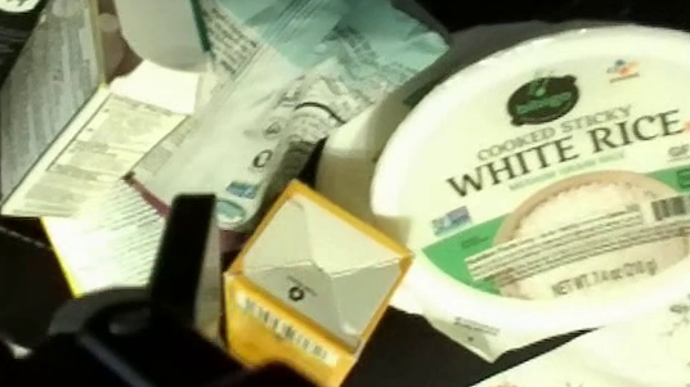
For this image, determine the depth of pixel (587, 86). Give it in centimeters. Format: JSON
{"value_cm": 29.4}
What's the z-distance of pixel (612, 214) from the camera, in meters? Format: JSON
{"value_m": 0.340}
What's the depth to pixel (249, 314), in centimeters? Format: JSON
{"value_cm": 32.0}
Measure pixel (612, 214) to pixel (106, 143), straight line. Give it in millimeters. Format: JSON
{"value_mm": 181}
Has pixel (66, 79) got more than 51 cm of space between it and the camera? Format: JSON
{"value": false}
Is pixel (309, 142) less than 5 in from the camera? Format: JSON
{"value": false}
